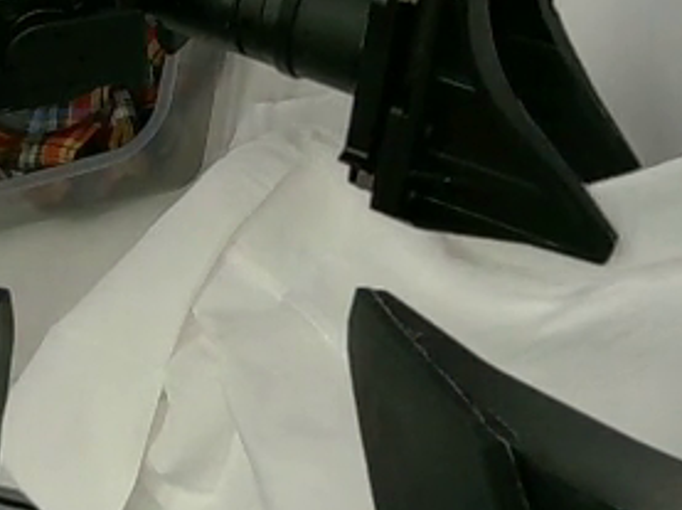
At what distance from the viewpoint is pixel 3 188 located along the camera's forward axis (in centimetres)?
64.0

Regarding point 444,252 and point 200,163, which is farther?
point 200,163

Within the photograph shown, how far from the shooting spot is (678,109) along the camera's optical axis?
537 mm

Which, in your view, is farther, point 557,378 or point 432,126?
point 557,378

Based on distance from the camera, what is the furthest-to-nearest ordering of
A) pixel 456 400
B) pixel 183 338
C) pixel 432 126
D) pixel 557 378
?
pixel 183 338 → pixel 557 378 → pixel 432 126 → pixel 456 400

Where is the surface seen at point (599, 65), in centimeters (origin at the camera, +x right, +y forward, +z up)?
(14.6, 57.3, 10.9)

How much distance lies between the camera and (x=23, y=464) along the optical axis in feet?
1.784

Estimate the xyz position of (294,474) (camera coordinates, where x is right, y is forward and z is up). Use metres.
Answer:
(-0.021, 0.428, -0.094)

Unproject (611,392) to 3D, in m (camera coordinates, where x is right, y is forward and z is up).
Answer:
(0.093, 0.362, -0.048)

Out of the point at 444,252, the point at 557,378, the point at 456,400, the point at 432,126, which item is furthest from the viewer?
the point at 444,252

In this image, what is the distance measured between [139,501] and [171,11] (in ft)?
0.990

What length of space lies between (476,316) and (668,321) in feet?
0.303

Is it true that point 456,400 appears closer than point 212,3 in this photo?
Yes

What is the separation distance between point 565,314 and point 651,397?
0.062 m

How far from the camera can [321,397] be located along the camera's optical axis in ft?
1.430

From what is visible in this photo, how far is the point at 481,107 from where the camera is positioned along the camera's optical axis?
333 millimetres

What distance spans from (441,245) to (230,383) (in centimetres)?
11.7

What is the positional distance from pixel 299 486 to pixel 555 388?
12.0 centimetres

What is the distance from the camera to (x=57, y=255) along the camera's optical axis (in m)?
0.704

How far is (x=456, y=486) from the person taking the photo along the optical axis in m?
0.097

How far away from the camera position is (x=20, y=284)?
0.709 meters

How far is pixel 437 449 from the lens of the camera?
10.4 centimetres

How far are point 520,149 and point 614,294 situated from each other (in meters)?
0.081
